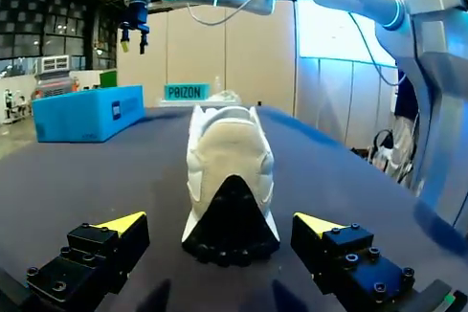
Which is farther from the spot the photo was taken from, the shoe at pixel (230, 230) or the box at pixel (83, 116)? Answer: The box
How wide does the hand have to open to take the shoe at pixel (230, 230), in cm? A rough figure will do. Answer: 7 centimetres
